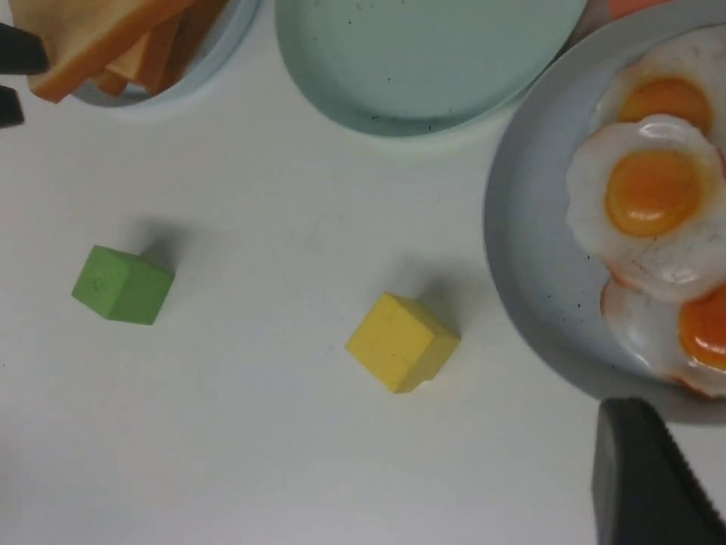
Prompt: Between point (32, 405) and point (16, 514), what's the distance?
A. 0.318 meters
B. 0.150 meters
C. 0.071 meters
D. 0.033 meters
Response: C

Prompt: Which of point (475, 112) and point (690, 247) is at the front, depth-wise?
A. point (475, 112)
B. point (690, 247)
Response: B

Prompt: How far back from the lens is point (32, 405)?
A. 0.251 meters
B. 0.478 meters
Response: B

